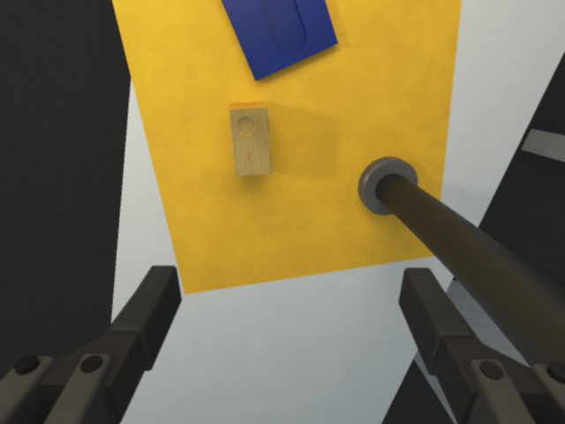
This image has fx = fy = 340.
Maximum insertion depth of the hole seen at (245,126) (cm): 0.5 cm
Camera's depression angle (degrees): 66°
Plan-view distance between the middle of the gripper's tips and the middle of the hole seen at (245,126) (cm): 0.7 cm
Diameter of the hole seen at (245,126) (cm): 2.2 cm
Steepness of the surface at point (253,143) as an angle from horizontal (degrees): 0°
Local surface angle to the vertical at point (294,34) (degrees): 90°
